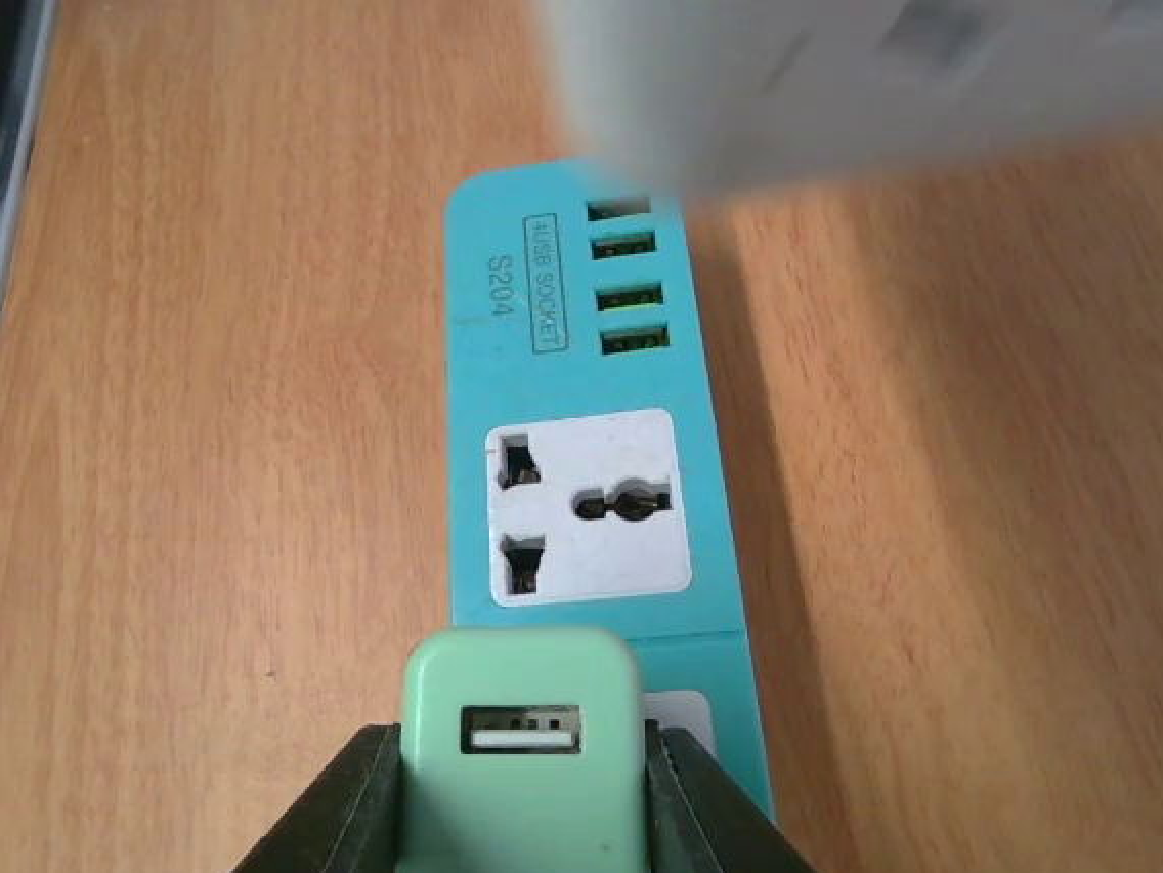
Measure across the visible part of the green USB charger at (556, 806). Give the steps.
Actual size ≈ 2.4 cm
Opposite edges: (402, 806), (645, 806)
Apparent size = 645 - 402 = 243 px
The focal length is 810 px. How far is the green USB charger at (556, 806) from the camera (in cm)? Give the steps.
Depth = focal length · actual size / apparent size = 810 · 2.4 / 243 = 8.0 cm
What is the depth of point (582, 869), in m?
0.061
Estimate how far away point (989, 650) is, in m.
0.148
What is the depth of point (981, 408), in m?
0.165
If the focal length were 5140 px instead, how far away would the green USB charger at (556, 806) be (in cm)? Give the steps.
Depth = focal length · actual size / apparent size = 5140 · 2.4 / 243 = 50.8 cm
